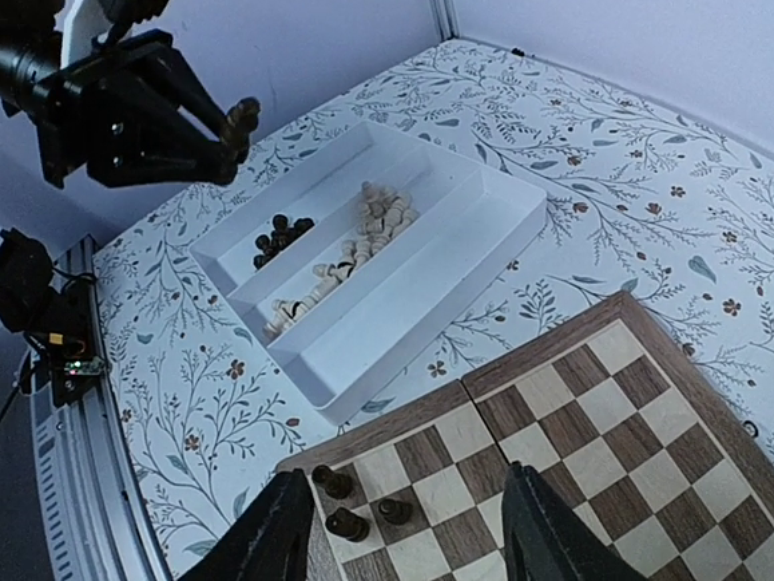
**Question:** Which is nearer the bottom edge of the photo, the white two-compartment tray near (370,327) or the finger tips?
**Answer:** the finger tips

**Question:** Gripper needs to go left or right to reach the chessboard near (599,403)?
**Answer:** right

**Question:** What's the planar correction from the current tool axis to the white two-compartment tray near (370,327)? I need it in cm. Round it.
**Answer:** left 2 centimeters, then down 12 centimeters

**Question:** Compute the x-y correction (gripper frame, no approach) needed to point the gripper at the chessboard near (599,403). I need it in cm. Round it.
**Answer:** right 13 centimeters, then down 11 centimeters

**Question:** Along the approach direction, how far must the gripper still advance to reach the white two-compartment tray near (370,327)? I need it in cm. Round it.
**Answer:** approximately 25 centimeters

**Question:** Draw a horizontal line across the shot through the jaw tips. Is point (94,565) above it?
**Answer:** no

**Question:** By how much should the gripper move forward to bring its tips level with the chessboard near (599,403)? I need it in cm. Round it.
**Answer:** approximately 14 centimeters

